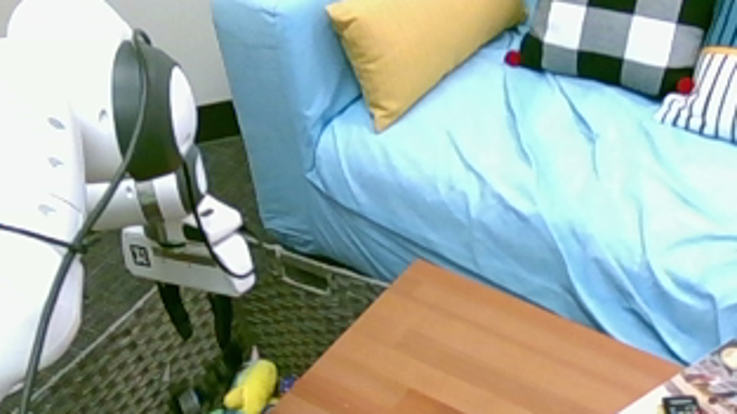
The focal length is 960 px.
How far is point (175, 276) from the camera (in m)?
1.29
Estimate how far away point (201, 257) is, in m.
1.25
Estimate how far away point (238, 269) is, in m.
1.24
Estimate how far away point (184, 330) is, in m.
1.36
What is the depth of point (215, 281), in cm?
125.8
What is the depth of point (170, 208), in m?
1.11
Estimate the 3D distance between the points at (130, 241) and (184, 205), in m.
0.22
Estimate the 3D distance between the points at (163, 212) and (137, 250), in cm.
20.9
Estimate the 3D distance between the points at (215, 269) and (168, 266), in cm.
8.3
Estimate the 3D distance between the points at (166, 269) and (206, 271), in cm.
7.1
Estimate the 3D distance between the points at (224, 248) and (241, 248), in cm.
2.6
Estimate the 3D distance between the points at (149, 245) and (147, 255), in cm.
1.6
